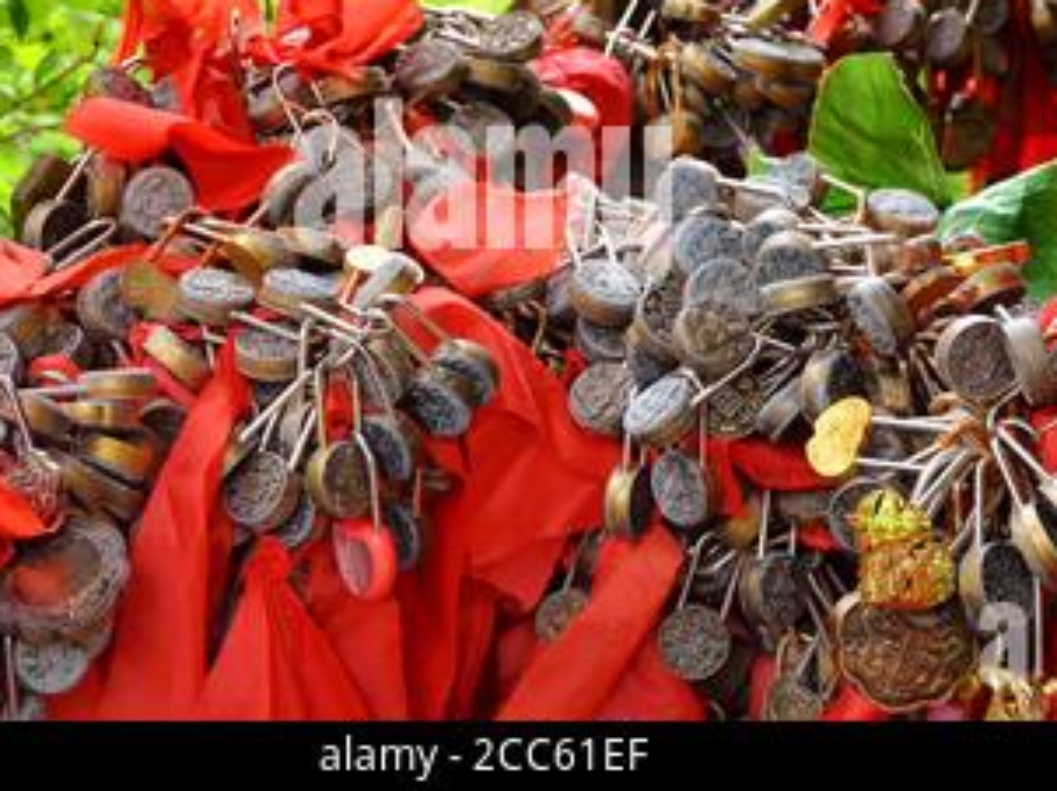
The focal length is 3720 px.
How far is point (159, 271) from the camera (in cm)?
200.0
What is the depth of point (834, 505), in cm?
186.5
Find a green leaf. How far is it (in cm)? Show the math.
Pixel: (876, 131)
Opposite edges: (831, 68), (936, 201)
Size in pixels = sqrt((936 - 831)**2 + (201 - 68)**2) = 169 px
Real size ~ 10.2 cm
Distance from the camera = focal length * real size / size in pixels = 3720 * 10.2 / 169 = 224.5 cm
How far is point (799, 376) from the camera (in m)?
1.895
